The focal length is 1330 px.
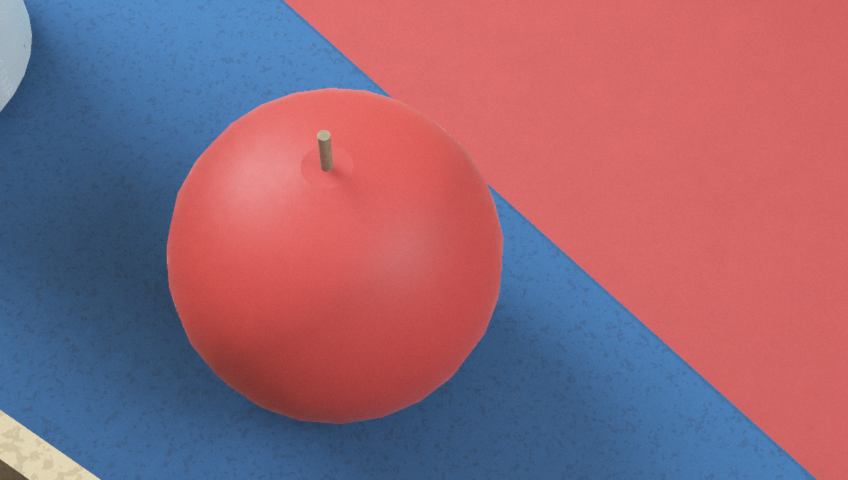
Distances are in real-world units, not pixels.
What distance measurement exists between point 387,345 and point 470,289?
21mm

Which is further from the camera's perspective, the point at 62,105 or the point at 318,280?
the point at 62,105

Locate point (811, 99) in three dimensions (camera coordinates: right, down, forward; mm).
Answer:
(427, -155, 1469)

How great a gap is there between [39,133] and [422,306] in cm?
13.8

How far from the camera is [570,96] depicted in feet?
4.825

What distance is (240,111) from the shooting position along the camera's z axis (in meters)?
0.349

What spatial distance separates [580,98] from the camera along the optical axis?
4.820 ft

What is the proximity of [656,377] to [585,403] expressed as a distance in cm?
1.8

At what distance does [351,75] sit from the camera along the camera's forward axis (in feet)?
1.166

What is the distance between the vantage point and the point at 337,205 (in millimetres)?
255

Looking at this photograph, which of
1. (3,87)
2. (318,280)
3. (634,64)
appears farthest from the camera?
(634,64)

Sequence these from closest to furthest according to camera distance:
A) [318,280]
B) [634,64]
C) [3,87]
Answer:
[318,280], [3,87], [634,64]

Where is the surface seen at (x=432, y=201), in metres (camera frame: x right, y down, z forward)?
(0.002, -0.008, 0.261)

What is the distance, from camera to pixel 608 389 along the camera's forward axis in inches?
12.06

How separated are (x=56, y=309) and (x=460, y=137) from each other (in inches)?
44.79

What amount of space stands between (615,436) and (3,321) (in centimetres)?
14.6

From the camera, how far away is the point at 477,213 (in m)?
0.269

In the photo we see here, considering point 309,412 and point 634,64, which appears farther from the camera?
point 634,64

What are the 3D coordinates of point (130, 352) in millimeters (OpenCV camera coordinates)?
(-69, 26, 311)

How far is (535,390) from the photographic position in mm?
306

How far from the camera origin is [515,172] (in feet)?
4.646
